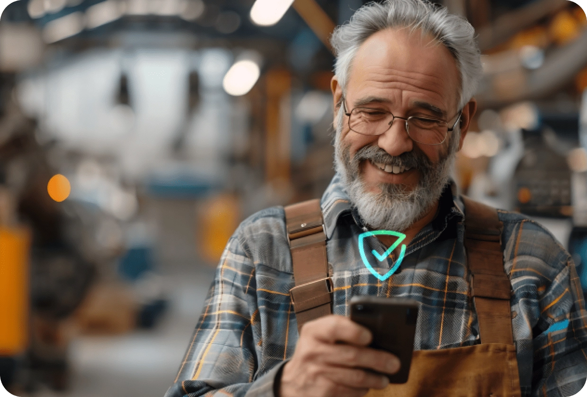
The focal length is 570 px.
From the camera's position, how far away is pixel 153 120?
73.8 ft

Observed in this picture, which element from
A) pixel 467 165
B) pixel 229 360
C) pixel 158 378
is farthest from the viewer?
pixel 158 378

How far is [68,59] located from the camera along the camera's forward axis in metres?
14.9

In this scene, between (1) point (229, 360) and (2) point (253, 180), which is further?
(2) point (253, 180)

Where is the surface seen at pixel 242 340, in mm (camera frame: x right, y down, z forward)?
(-144, 400, 1598)

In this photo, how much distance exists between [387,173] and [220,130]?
71.6ft

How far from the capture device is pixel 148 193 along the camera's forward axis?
74.5 ft

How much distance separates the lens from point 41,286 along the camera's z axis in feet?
19.6

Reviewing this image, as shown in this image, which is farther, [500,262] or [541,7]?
[541,7]

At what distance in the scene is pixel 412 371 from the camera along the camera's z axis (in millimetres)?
1530

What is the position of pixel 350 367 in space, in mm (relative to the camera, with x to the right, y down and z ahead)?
(122, 363, 1221)

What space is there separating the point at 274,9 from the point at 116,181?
519 inches

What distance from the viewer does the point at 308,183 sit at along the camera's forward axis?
13.3 metres

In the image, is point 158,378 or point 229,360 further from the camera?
point 158,378

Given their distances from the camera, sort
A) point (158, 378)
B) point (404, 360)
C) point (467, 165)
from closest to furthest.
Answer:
point (404, 360)
point (467, 165)
point (158, 378)

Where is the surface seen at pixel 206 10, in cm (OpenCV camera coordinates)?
(-151, -326, 988)

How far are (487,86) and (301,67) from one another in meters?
4.31

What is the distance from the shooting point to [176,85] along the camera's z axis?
21312 mm

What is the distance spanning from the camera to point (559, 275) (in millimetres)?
1677

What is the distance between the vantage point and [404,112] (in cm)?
163

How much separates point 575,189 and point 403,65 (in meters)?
2.02

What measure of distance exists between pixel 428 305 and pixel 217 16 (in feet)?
30.1

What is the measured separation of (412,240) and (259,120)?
52.8 feet
